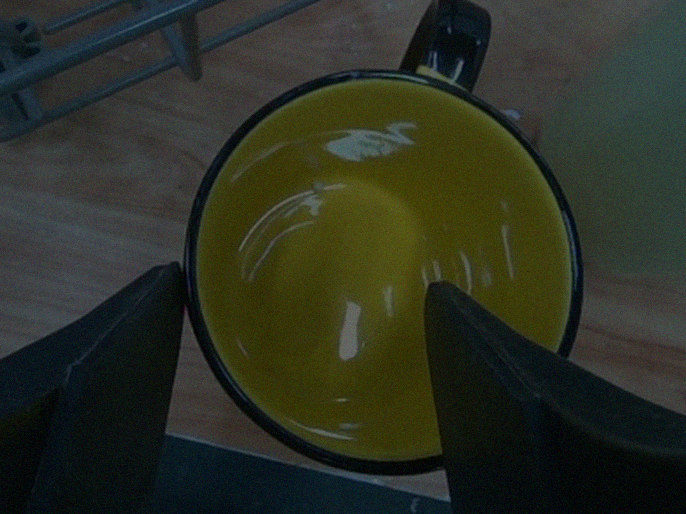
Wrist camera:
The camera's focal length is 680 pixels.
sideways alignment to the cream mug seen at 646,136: Right by 79 mm.
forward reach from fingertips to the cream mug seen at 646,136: 34 mm.
